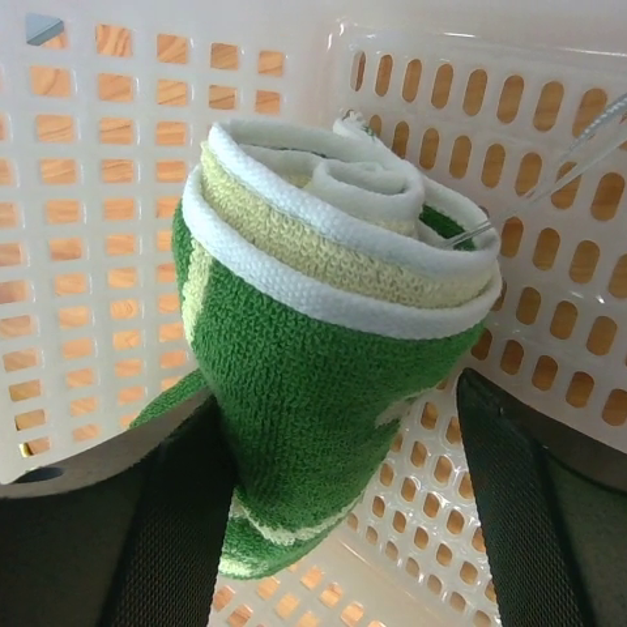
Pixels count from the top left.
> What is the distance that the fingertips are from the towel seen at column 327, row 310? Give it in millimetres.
61mm
